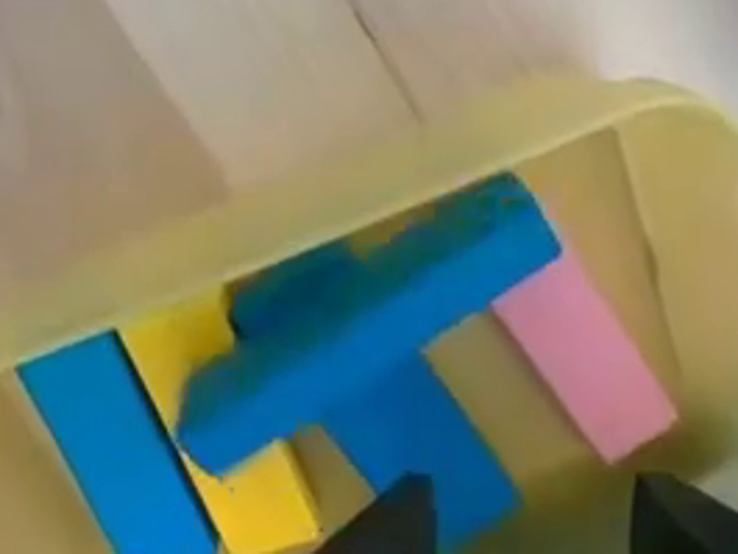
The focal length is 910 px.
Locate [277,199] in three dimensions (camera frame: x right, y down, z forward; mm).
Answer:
(-21, -18, 221)

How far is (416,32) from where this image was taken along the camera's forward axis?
20.9cm

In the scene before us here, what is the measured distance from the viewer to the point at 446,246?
19.3 centimetres

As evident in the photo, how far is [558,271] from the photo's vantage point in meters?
0.214

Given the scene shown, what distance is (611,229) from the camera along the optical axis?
0.230m

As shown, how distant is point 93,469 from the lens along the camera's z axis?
0.220 metres

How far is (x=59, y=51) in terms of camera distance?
0.206m

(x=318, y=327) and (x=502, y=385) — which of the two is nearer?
(x=318, y=327)

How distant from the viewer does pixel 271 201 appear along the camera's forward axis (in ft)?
0.725

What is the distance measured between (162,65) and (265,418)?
8.1 centimetres

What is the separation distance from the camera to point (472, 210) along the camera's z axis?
19.8 centimetres

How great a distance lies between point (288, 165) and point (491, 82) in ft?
0.168

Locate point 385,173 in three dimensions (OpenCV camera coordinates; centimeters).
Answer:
(0.4, -2.3, 21.1)

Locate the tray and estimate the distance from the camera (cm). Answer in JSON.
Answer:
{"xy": [736, 229], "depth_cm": 17.5}

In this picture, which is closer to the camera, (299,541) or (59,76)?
(59,76)

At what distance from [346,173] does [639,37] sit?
75 millimetres

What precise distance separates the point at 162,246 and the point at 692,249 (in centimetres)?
12.6
